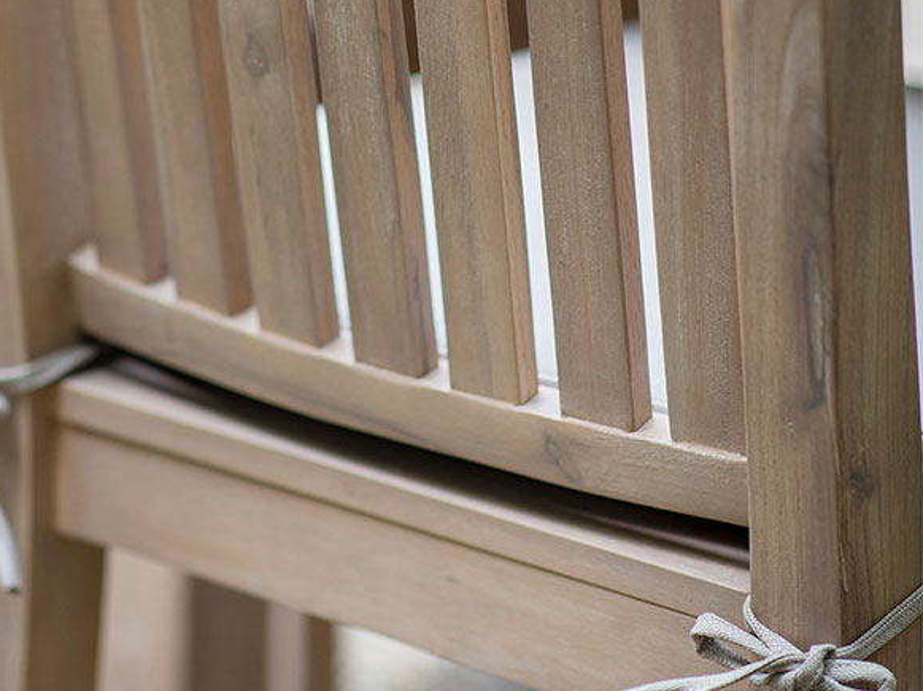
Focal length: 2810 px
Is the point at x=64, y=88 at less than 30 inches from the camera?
No
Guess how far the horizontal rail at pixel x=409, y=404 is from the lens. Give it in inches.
48.4 inches
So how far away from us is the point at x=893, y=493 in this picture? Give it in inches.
43.6 inches
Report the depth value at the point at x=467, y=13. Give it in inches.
44.6 inches
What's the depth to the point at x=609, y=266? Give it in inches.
44.8 inches
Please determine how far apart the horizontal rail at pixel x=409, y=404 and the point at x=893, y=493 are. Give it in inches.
8.8 inches
